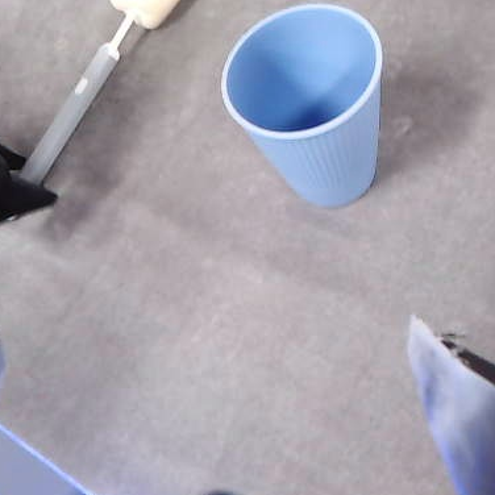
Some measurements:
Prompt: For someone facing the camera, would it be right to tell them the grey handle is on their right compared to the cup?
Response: yes

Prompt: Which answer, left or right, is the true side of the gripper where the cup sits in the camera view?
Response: right

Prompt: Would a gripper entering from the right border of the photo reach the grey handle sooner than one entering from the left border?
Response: no

